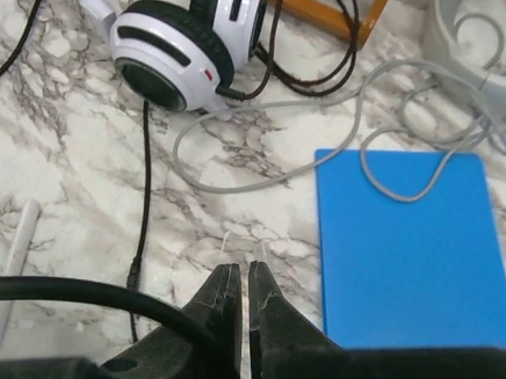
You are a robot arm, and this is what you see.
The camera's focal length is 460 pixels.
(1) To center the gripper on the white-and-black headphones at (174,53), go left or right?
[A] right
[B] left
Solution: [B]
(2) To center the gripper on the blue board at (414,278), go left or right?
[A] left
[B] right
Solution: [B]
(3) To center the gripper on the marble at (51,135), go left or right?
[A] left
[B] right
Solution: [A]
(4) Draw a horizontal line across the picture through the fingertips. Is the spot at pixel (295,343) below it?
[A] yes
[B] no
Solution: [A]
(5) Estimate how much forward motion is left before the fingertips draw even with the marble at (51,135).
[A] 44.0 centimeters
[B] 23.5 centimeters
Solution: [B]
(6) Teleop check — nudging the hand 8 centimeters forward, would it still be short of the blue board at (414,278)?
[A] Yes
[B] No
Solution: [A]
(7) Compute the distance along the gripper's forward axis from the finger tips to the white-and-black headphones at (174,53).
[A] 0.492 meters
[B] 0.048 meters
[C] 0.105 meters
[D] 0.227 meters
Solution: [D]
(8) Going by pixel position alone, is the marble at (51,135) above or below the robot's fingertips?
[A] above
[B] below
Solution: [A]
